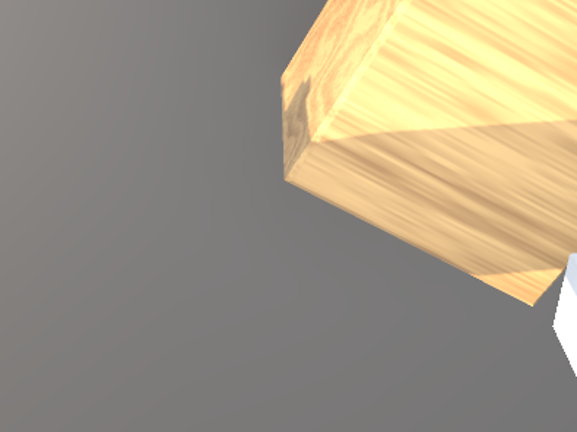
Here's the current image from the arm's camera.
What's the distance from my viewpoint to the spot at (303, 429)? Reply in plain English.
Looking through the camera, the spot at (303, 429) is about 18.7 cm away.
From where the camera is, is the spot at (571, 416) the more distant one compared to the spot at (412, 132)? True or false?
true
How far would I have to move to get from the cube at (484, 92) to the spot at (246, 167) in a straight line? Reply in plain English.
The segment joining the cube at (484, 92) and the spot at (246, 167) has a length of 6.1 cm.
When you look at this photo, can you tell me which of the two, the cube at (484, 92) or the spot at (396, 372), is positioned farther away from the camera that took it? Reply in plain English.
Between the cube at (484, 92) and the spot at (396, 372), the object deeper in the scene is the spot at (396, 372).
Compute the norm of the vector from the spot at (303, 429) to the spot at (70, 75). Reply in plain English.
Between the spot at (303, 429) and the spot at (70, 75), the distance is 9.5 cm.
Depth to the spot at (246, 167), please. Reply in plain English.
The z-distance from the camera to the spot at (246, 167) is 15.4 cm.
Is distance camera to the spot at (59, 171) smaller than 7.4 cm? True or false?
false
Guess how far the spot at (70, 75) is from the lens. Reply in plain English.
The picture puts the spot at (70, 75) at a depth of 14.4 cm.
